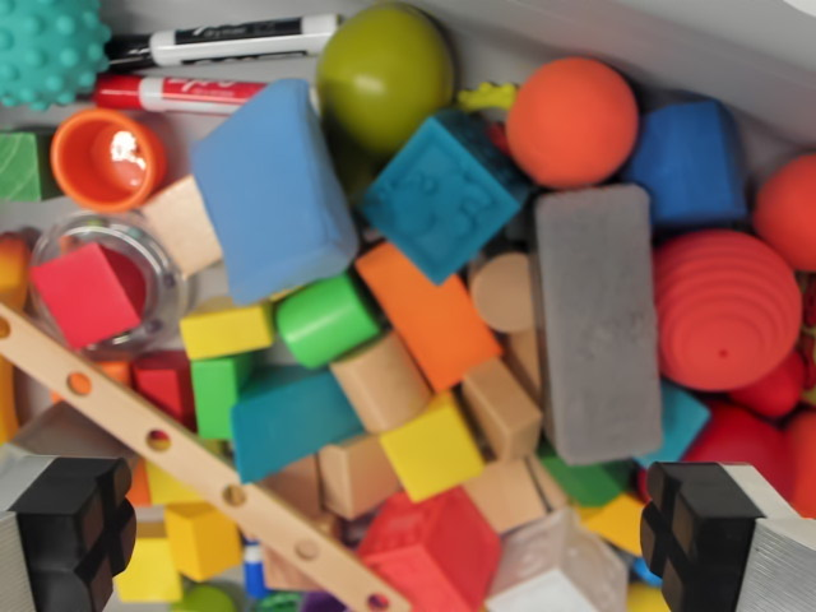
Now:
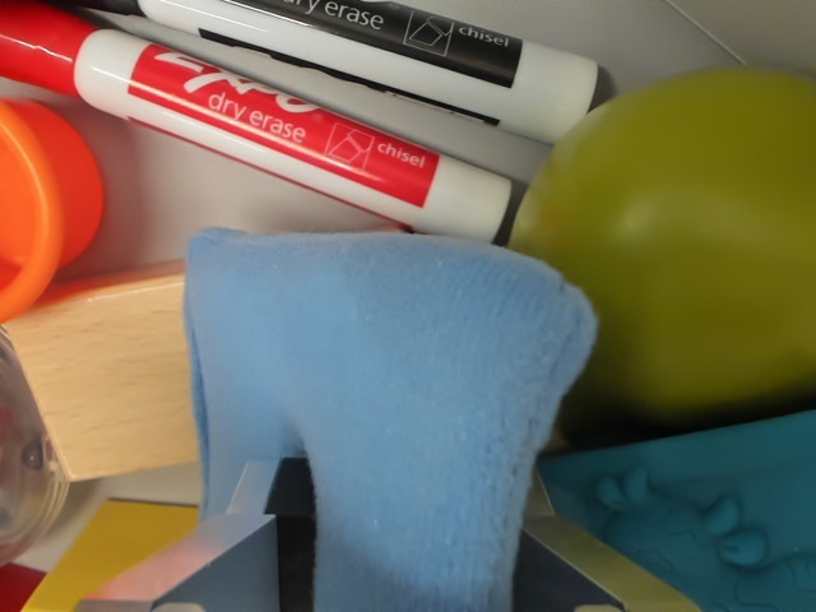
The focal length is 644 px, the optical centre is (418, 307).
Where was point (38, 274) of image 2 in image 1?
[150, 175]
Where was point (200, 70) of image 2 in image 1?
[186, 81]
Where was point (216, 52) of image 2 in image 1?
[189, 72]
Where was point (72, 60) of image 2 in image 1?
[137, 94]
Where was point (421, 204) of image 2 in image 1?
hidden
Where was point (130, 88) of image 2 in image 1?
[163, 97]
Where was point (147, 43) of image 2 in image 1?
[163, 77]
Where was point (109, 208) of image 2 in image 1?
[168, 156]
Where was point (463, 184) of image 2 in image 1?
hidden
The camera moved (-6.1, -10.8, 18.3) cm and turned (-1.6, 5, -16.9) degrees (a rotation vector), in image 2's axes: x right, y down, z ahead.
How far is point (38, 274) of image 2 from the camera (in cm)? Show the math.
Match in image 1: (150, 175)
Lens distortion: small
With the camera's turn undone = (150, 175) rotated by (1.6, -5, 16.9) degrees = (136, 67)
Disparity in y = 67 - 274 = -207 px
Pixels from centre = 67 - 307 = -240 px
Depth = (focal length * move down - pixels from centre * move ahead) / disparity = (644 * (-10.8) - (-240) * 18.3) / (-207) = (-6955.2 - (-4392)) / (-207) = -2563.2 / (-207) = 12.4 cm
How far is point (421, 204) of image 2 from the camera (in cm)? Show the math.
Match in image 1: hidden, so can't triangulate
Depth ≈ 14.1 cm
